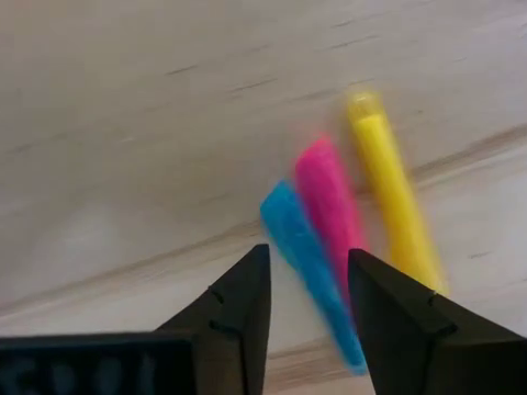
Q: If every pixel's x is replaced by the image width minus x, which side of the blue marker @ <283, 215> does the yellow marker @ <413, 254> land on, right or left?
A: Left
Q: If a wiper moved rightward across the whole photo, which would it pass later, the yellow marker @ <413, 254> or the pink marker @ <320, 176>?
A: The yellow marker
